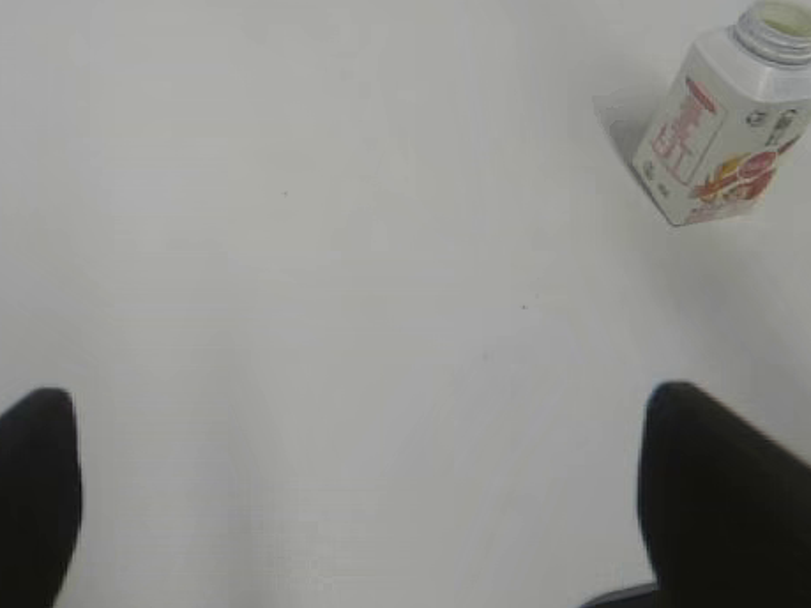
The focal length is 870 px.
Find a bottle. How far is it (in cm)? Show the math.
Pixel: (751, 89)
Opposite edges: (664, 214), (802, 6)
Apparent span = √((802 − 664)² + (214 − 6)²) = 250 px
True span ≈ 12.1 cm
Distance from the camera = focal length × true span ÷ apparent span = 870 × 12.1 ÷ 250 = 42.1 cm
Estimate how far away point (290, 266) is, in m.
0.422
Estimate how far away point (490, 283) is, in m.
0.424
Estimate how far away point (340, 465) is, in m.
0.357
